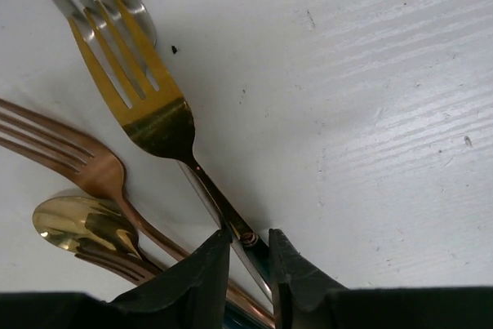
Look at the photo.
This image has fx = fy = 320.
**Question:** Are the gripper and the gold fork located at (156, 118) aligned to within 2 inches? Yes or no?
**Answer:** No

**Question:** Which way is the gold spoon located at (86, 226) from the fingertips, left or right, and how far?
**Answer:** 7.2 centimeters left, roughly.

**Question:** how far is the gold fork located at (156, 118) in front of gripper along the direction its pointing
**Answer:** 1.5 centimeters more.

